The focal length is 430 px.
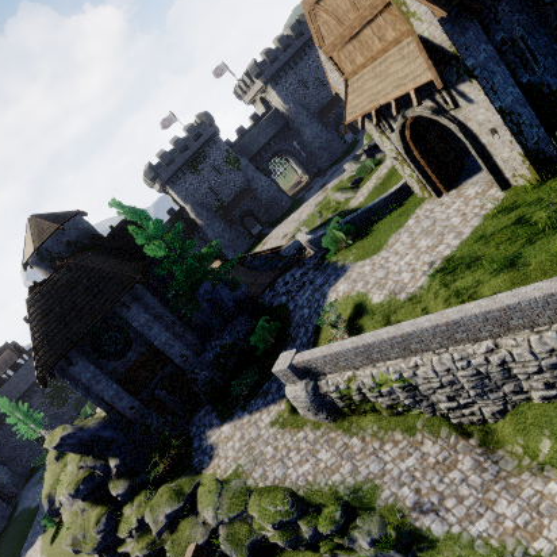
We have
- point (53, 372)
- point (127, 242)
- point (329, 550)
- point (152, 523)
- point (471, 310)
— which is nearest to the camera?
point (471, 310)

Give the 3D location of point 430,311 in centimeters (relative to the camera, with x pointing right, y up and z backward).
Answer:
(488, -109, -1410)

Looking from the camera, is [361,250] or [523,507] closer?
[523,507]

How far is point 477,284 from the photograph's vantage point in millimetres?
12843

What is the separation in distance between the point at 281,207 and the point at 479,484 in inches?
2060

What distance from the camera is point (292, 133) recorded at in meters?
65.7

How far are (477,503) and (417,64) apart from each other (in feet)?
42.1

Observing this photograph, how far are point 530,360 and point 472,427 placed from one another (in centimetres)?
360

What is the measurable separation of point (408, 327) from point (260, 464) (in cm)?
887

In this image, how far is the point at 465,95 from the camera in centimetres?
1342

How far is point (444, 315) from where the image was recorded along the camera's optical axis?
41.3ft

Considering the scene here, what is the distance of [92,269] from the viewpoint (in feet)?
72.8

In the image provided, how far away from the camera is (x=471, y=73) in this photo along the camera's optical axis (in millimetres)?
12686

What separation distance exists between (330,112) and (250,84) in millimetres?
12042

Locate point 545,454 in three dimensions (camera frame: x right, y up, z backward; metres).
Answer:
(7.36, -4.89, -12.04)

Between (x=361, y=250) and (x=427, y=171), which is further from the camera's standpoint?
(x=361, y=250)

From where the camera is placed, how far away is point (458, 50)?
1245 cm

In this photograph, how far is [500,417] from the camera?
13.0 metres

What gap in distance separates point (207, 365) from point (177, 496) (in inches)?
265

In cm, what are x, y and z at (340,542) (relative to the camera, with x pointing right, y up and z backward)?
(199, -862, -1385)

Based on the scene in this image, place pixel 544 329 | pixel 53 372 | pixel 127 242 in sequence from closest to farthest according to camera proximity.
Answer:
pixel 544 329, pixel 53 372, pixel 127 242

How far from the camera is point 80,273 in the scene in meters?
22.2

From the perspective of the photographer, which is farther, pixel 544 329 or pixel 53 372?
pixel 53 372
